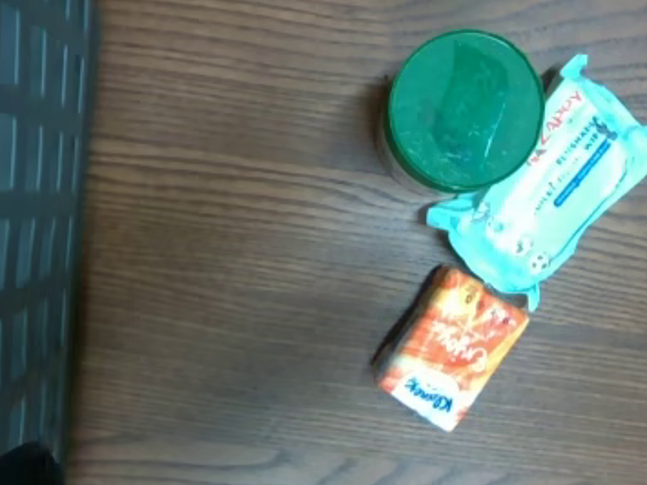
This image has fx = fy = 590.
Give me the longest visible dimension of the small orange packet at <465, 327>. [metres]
roughly 0.073 metres
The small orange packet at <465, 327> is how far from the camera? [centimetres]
roughly 30.8 centimetres
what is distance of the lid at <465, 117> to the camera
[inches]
roughly 9.5 inches
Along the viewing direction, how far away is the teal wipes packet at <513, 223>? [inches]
roughly 12.0 inches
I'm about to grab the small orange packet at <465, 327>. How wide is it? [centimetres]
roughly 5.1 centimetres
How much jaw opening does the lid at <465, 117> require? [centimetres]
roughly 6.3 centimetres
